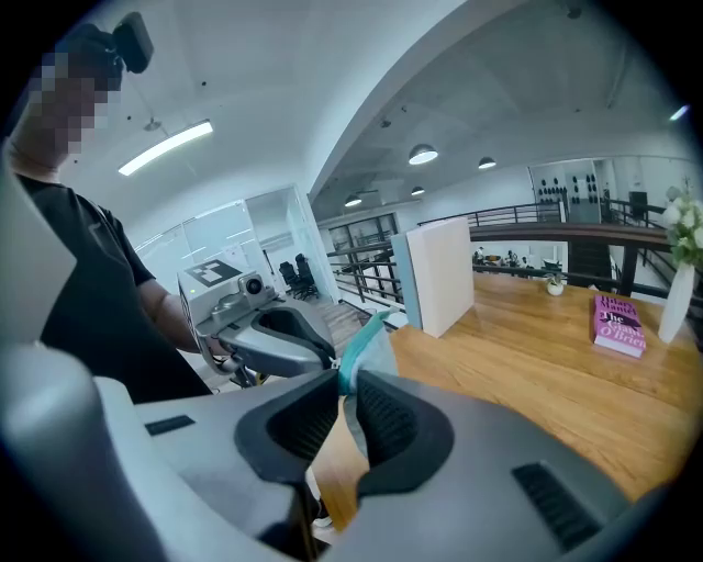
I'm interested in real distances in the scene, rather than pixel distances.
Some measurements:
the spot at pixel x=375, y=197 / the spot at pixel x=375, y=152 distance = 144.6 centimeters.
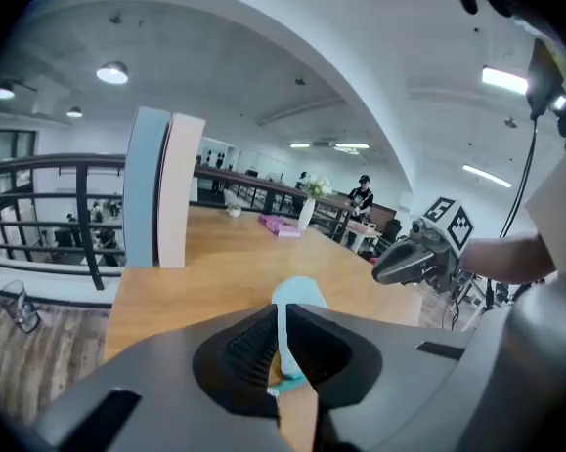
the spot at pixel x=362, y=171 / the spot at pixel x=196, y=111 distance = 605.2 centimeters.
